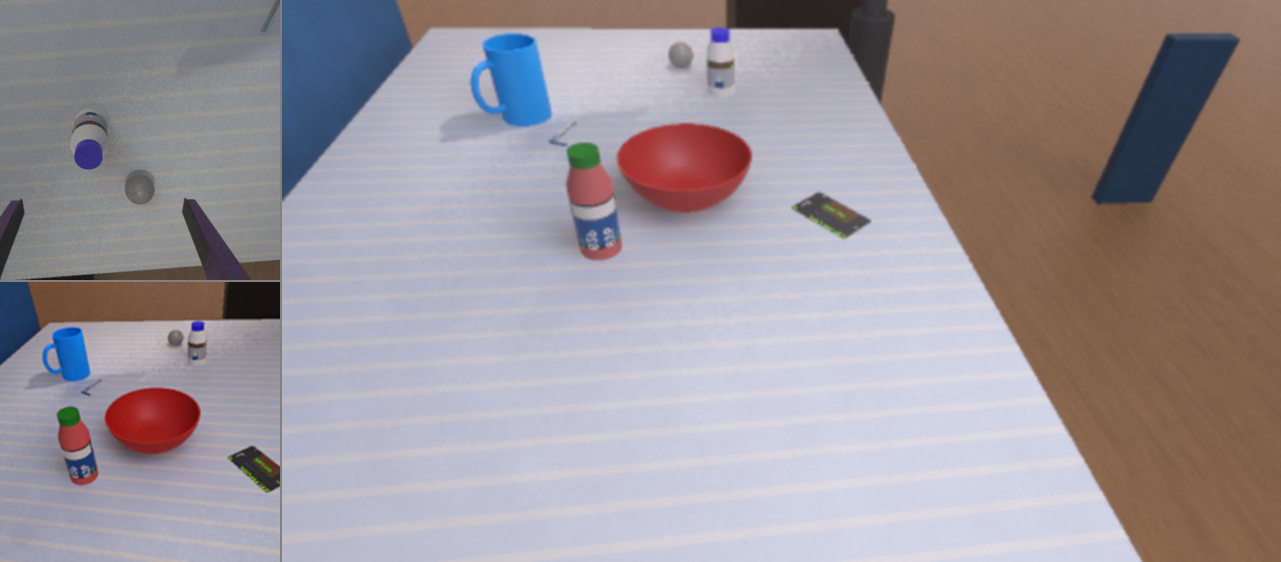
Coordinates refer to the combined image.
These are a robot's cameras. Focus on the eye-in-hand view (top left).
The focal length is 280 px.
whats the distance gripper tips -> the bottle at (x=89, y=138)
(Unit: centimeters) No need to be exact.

About 13cm.

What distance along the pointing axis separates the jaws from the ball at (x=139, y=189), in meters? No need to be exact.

About 0.17m.

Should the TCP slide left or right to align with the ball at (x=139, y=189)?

Right.

